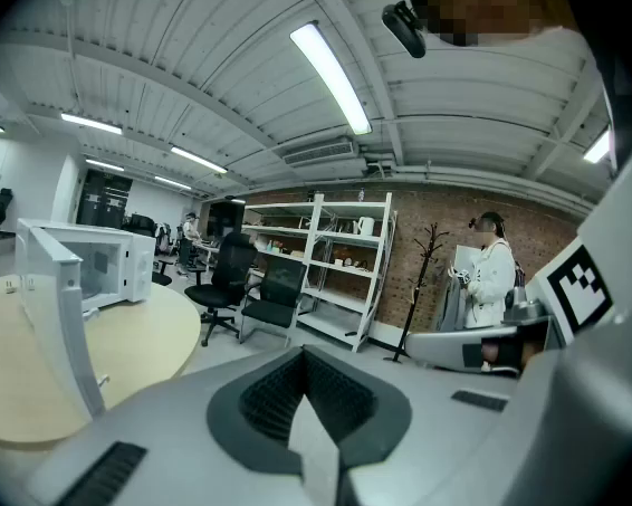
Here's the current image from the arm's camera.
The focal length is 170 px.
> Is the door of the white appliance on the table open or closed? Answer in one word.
Open
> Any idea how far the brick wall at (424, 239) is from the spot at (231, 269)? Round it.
Around 274 cm
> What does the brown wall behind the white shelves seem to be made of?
It seems to be made of brick.
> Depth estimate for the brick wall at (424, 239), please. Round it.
Around 238 cm
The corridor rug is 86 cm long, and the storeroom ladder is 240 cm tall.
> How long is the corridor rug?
The corridor rug is 86 cm long.
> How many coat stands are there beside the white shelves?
There is one coat stand.
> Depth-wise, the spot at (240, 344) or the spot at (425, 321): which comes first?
The spot at (240, 344)
